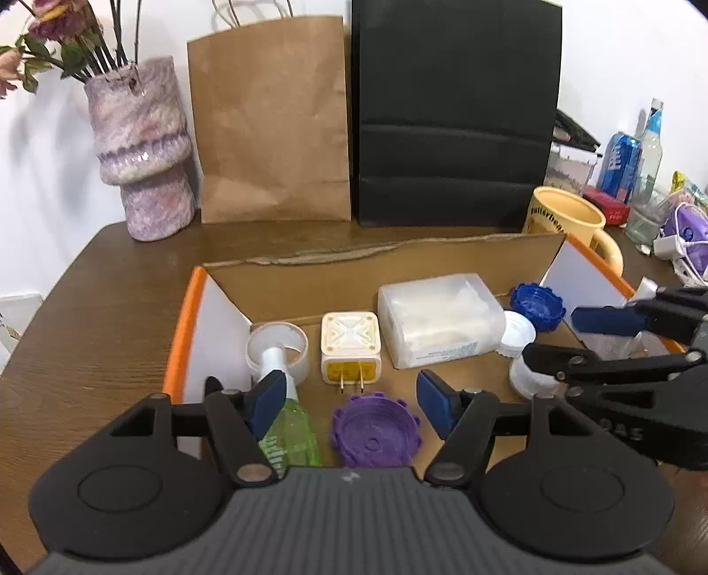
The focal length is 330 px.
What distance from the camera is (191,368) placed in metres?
0.16

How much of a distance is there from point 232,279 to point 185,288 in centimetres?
11.8

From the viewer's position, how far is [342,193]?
0.40m

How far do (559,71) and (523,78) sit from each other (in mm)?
59

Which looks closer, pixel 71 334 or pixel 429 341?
pixel 429 341

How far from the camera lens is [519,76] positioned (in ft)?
0.95

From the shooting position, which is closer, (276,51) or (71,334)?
(71,334)

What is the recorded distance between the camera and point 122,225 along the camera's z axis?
44.2 cm

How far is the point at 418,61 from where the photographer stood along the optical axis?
28.8 cm

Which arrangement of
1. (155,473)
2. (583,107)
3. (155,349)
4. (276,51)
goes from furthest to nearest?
(583,107) → (276,51) → (155,349) → (155,473)

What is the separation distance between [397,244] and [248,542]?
0.23 meters

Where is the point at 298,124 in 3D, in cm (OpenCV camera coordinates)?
(-6.5, -20.4, 35.7)

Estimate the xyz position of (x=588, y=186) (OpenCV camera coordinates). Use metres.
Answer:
(0.457, -0.210, 0.496)

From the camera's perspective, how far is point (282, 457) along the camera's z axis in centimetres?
15.2

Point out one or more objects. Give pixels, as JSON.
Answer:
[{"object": "yellow mug", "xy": [571, 216]}]

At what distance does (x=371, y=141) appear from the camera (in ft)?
1.14

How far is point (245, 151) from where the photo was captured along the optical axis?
37.8 cm

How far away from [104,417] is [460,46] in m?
0.49
